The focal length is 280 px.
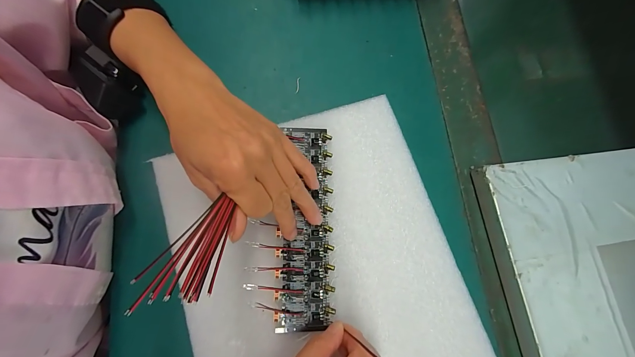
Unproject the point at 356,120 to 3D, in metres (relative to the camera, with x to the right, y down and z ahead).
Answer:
(0.037, -0.054, 0.260)

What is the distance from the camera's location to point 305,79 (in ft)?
0.91

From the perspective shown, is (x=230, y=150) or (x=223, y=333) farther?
(x=223, y=333)

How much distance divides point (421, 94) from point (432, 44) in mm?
65

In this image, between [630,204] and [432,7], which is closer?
[630,204]

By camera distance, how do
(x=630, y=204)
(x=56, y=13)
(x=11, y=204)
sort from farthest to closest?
(x=630, y=204) → (x=56, y=13) → (x=11, y=204)

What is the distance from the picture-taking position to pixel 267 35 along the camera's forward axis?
288mm

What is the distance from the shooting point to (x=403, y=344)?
218 millimetres

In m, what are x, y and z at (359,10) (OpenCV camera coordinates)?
(0.045, -0.178, 0.295)

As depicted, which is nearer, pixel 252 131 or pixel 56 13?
pixel 252 131

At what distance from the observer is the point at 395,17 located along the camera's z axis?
29.8cm

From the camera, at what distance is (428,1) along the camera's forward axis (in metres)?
0.30

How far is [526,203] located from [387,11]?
0.767 ft

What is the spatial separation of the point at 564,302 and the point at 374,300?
154mm

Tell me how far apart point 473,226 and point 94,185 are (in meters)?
0.30

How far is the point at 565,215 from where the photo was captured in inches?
9.55

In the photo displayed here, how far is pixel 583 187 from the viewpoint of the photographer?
0.822 feet

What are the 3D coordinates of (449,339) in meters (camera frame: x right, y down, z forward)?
(0.104, 0.126, 0.219)

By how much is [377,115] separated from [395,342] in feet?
0.63

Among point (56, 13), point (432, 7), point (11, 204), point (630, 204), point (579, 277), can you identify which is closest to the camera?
point (11, 204)

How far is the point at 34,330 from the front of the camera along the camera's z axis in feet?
0.52

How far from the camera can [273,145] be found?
18.5 centimetres

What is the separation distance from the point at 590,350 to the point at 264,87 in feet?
1.15
